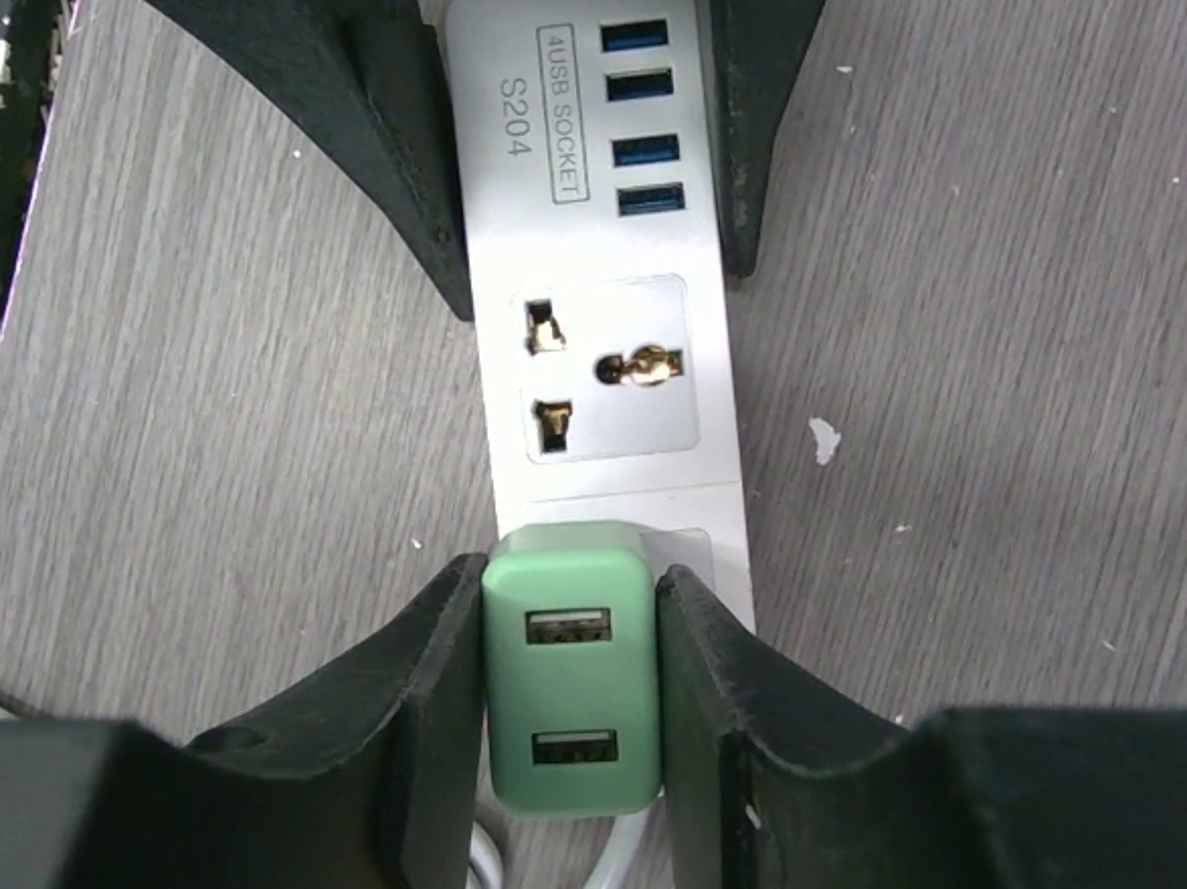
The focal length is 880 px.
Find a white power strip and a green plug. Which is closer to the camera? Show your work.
White power strip: pixel (575, 55), depth ~ 16.6 cm
Green plug: pixel (569, 584), depth ~ 12.7 cm
Compare the depths: 12.7 < 16.6
Answer: green plug
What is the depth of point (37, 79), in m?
0.20
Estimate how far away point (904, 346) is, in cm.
19.8
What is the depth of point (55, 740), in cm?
3.5
